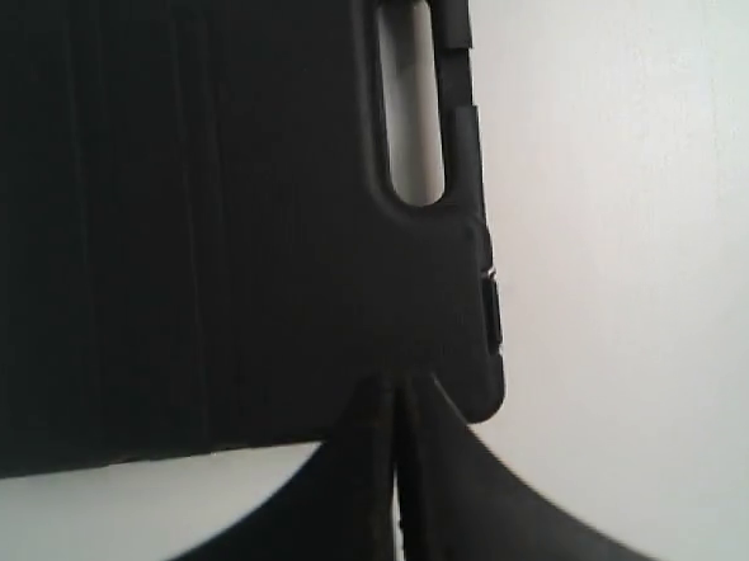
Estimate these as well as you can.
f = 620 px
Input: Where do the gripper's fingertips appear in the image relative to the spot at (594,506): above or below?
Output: above
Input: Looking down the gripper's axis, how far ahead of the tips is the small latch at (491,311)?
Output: 0.114 m
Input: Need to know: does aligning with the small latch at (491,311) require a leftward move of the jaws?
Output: nope
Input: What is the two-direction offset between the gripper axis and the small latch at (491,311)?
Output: right: 0.036 m and down: 0.023 m
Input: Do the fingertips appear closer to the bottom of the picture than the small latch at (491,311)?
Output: yep
